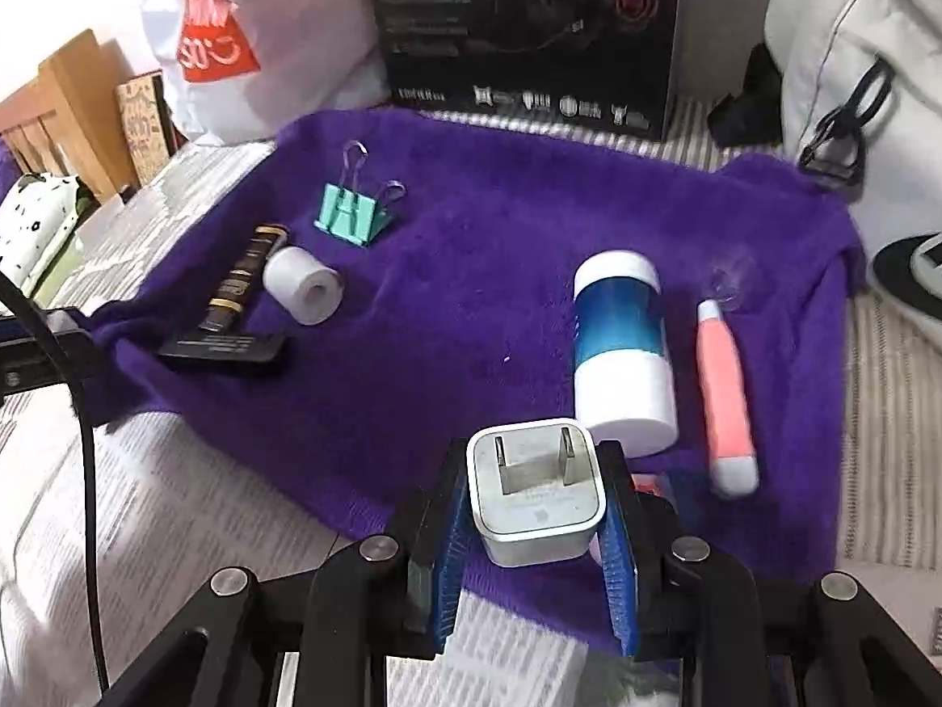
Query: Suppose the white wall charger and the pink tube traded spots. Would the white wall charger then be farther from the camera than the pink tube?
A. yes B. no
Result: A. yes
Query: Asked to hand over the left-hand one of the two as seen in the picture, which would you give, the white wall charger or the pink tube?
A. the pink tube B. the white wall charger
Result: B. the white wall charger
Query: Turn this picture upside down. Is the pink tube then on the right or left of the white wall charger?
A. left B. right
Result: A. left
